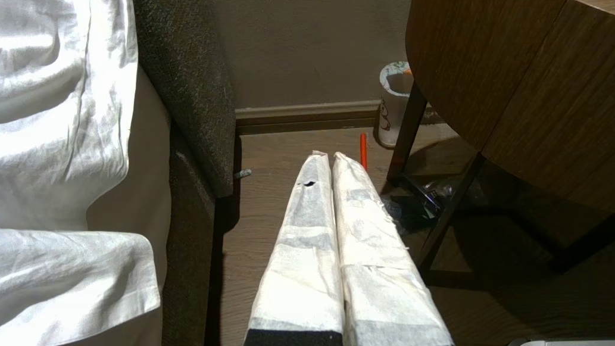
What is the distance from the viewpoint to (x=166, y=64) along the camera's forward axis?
44.1cm

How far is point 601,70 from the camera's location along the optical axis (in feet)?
0.80

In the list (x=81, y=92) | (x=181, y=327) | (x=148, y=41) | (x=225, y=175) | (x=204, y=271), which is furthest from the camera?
(x=225, y=175)

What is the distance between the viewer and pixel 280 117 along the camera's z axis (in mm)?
981

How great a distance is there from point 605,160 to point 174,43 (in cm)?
43.9

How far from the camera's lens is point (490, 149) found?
353 millimetres

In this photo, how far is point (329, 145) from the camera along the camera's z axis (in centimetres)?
99.8

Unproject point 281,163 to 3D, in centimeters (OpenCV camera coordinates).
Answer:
(-6.4, -2.3, 97.1)

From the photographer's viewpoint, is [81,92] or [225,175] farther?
[225,175]

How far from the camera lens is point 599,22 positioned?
0.23 metres

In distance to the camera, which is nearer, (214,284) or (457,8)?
(457,8)

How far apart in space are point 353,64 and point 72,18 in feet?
2.10

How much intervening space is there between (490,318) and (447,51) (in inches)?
22.86

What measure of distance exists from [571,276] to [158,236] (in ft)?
2.52

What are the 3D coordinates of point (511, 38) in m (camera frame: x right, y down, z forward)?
(0.144, -0.095, 0.278)

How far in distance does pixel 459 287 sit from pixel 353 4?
1.908ft

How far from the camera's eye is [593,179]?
0.31 metres

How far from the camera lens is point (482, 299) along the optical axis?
2.434 feet

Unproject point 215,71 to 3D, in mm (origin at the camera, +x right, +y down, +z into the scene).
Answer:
(-161, -177, 674)

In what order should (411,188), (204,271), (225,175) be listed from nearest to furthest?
(204,271), (225,175), (411,188)

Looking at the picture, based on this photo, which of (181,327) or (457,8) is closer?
(457,8)

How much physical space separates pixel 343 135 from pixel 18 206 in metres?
0.85

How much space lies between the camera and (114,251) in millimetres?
231
